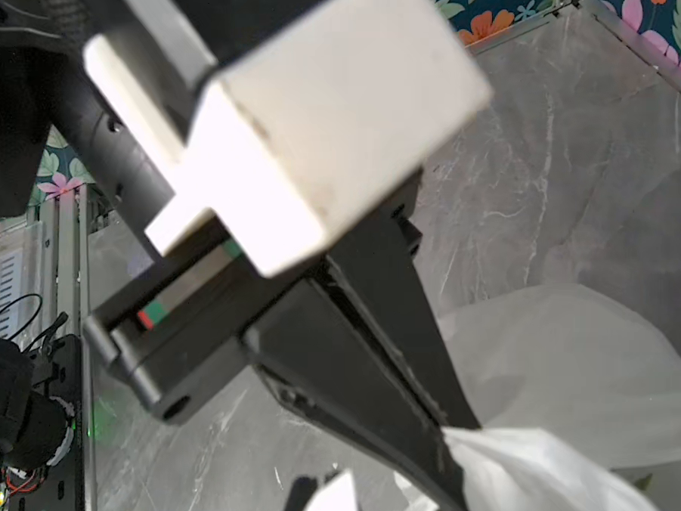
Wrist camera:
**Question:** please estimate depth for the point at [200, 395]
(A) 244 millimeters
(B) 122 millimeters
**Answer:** (B)

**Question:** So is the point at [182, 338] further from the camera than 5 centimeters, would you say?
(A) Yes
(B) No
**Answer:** (A)

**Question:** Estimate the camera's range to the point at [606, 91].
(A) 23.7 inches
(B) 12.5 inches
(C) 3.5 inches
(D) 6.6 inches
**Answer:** (A)

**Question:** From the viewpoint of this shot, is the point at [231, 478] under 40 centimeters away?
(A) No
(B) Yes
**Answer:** (A)

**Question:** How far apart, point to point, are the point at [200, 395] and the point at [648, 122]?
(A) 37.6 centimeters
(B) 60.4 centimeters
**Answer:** (B)

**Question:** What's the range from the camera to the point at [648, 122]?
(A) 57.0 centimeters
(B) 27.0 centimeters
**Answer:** (A)

